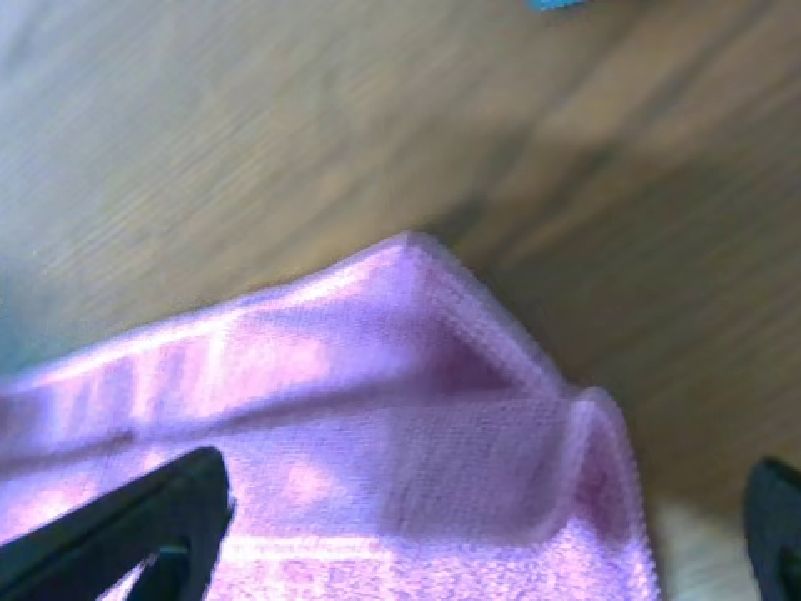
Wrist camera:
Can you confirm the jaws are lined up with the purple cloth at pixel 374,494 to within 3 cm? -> No.
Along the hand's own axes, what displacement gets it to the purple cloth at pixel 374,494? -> Left by 3.1 cm; down by 4.4 cm; forward by 4.5 cm.
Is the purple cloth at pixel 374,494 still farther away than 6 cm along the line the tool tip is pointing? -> No.
